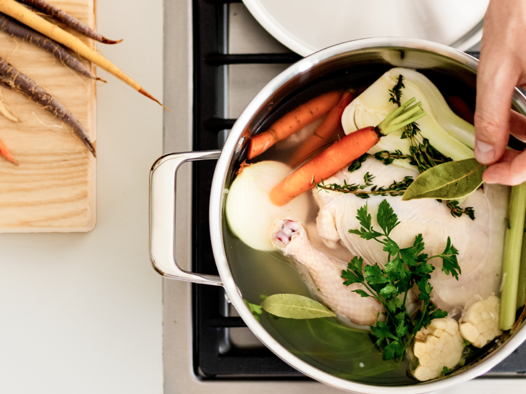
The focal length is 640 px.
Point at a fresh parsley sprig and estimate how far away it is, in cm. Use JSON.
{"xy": [397, 281], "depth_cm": 48.1}
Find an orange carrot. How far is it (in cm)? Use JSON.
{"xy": [343, 153], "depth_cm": 50.1}
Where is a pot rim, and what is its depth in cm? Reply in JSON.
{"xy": [261, 329], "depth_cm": 43.1}
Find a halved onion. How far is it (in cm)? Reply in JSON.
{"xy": [259, 204], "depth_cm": 50.5}
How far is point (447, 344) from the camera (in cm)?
47.5
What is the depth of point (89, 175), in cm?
54.7
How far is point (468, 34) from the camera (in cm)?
51.0
